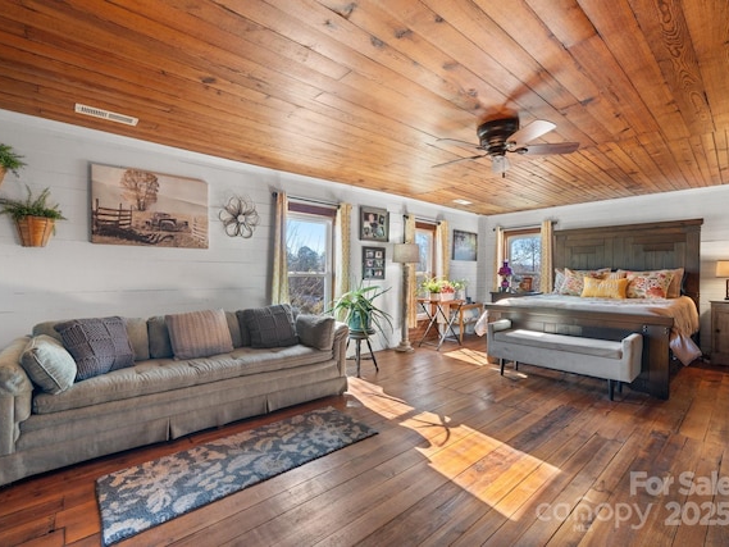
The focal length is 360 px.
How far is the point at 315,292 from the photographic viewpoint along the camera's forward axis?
4675 millimetres

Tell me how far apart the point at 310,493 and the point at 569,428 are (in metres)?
2.06

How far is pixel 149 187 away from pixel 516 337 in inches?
158

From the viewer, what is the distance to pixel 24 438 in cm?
195

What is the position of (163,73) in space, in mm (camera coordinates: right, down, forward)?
(-1180, -1170, 2041)

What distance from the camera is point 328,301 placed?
15.6 feet

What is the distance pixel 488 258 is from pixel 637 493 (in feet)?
18.1

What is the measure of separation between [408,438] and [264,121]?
261cm

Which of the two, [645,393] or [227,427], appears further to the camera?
[645,393]

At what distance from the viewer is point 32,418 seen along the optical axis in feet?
6.49

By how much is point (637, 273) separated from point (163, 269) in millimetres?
6026

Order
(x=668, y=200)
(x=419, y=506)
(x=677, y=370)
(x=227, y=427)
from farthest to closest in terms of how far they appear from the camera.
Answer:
(x=668, y=200) → (x=677, y=370) → (x=227, y=427) → (x=419, y=506)

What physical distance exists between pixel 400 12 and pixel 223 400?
2.69 meters

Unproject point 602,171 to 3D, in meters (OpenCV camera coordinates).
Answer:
(2.64, -1.14, 4.04)

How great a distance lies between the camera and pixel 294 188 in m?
4.25

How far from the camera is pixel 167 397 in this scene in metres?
2.42

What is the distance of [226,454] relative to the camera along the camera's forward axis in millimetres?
2322

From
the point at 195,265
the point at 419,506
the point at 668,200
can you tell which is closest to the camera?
the point at 419,506

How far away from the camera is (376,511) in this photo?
1.80 meters

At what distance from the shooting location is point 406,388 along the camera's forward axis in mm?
3637

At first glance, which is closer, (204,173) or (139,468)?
(139,468)

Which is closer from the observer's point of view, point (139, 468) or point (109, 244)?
point (139, 468)

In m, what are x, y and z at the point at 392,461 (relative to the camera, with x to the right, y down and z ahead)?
(0.18, 1.20, 2.27)
